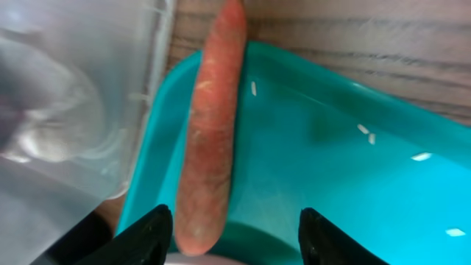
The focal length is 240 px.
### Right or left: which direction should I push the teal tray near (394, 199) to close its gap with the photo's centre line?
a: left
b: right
a

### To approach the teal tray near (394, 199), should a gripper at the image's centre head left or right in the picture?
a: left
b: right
b

